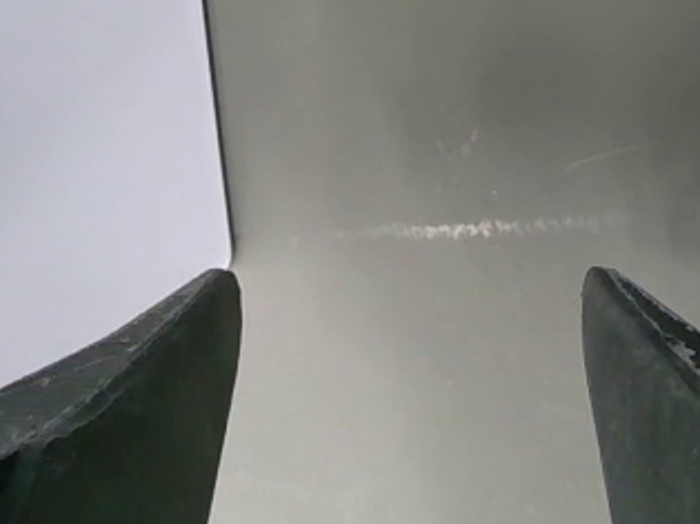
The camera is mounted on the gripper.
How big is the depth gap between pixel column 227, row 185 and pixel column 356, row 105? A rough figure will do.
Pixel column 227, row 185 is more remote from the camera than pixel column 356, row 105 by 33 millimetres.
Is the separation between pixel column 676, row 283 and the camera under 68 millimetres?
no
Which of pixel column 336, row 436 and pixel column 687, row 243 is at the greater distance from the camera?
Of pixel column 336, row 436 and pixel column 687, row 243, the more remote from the camera is pixel column 336, row 436.
Find the depth of pixel column 10, row 101. A rough figure will do.
Measured from the camera, pixel column 10, row 101 is 152 millimetres away.
From this vantage point, how far off is pixel column 494, row 405? A rough figure will do.
In this image, the depth of pixel column 494, row 405 is roughly 196 millimetres.
How far is pixel column 336, row 436 located from pixel column 10, row 101? A rough figure will do.
A straight line from pixel column 336, row 436 to pixel column 10, row 101 would be 121 millimetres long.
